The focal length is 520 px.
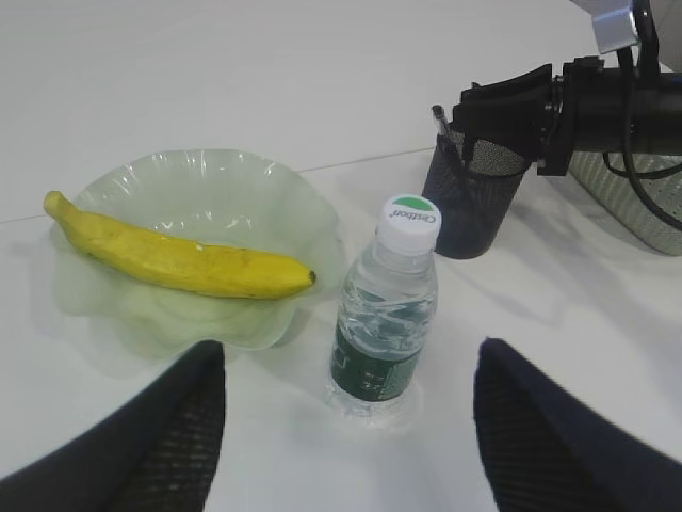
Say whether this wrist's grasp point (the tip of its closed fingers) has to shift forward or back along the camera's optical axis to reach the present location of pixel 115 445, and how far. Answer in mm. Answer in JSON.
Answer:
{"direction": "back", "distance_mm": 44}

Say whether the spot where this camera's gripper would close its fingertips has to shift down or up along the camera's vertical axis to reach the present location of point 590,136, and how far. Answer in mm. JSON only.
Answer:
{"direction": "up", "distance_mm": 109}

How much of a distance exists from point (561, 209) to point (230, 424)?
41.4 centimetres

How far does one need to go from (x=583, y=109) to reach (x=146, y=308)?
0.368 metres

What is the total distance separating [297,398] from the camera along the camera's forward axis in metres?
0.385

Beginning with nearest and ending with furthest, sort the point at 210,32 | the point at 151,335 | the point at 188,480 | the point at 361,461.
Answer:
the point at 188,480, the point at 361,461, the point at 151,335, the point at 210,32

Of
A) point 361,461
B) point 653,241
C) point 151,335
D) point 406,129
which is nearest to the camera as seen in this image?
point 361,461

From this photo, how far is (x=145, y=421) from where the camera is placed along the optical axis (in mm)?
84

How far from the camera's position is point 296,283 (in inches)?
15.81

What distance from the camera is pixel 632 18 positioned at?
340 mm

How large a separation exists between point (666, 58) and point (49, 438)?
201.6cm

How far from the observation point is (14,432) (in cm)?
34.5

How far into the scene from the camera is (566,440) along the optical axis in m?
0.078

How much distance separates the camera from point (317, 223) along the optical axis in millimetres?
454

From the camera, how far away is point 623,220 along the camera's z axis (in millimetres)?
564

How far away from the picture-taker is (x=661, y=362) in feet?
1.475

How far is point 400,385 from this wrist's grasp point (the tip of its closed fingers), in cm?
24.2

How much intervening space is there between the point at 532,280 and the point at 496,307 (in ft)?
0.186

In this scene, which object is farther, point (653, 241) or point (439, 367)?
point (653, 241)

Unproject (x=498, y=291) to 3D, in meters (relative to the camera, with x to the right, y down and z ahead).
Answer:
(0.143, 0.049, 0.483)

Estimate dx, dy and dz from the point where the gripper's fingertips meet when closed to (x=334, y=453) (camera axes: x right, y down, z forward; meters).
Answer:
(-0.008, 0.115, 0.240)

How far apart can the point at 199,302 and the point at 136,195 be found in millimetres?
113

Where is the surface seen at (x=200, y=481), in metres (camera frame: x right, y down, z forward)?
(-0.027, 0.047, 0.102)

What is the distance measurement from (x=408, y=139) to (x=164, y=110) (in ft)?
0.953

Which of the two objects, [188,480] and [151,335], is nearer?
[188,480]

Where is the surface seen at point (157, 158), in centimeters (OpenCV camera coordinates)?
(-16.7, -7.2, 47.4)

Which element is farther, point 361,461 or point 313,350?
point 313,350
